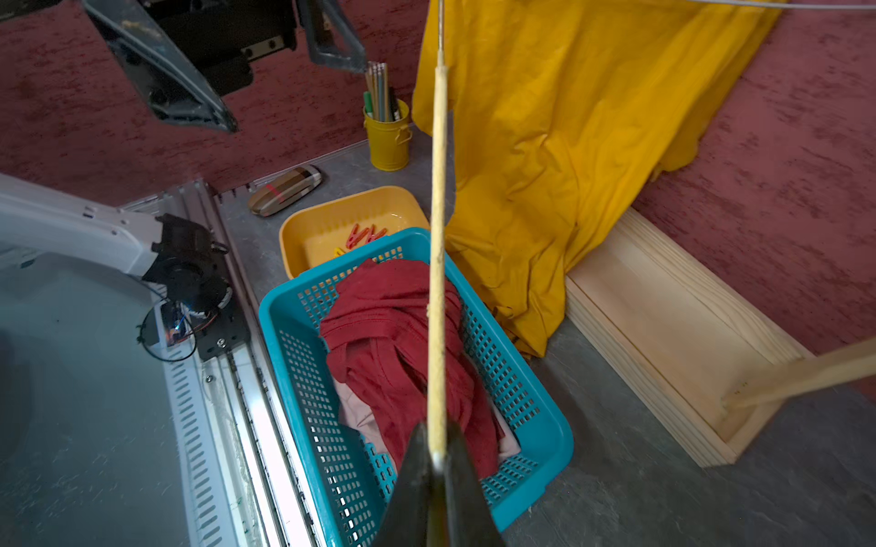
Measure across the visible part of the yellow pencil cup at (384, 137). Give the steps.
Physical size: about 9.5 cm
Edges: (368, 141), (411, 132)
Apparent size = sqrt((411 - 368)^2 + (141 - 132)^2) = 44 px
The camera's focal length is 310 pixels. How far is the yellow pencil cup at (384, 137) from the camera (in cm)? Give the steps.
Distance from the camera = focal length * physical size / apparent size = 310 * 9.5 / 44 = 66.9 cm
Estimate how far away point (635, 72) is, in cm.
43.2
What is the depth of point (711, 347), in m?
0.50
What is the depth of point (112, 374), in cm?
45.1
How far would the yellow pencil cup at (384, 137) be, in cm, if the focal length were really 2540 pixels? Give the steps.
Distance from the camera = focal length * physical size / apparent size = 2540 * 9.5 / 44 = 548.4 cm
